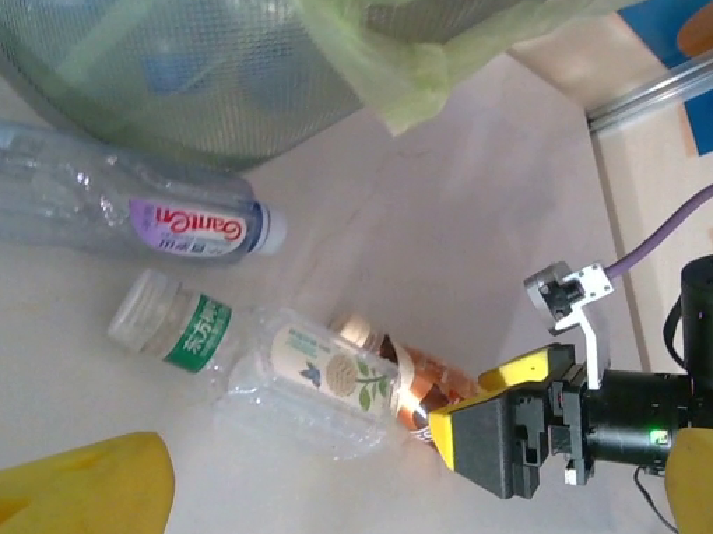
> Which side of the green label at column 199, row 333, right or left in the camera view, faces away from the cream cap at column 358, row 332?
left
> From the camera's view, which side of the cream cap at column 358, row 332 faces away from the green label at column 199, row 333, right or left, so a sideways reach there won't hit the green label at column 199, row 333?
right
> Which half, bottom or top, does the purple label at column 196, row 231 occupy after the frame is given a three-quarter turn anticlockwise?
top
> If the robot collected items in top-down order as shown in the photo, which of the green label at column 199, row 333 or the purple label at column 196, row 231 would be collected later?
the green label
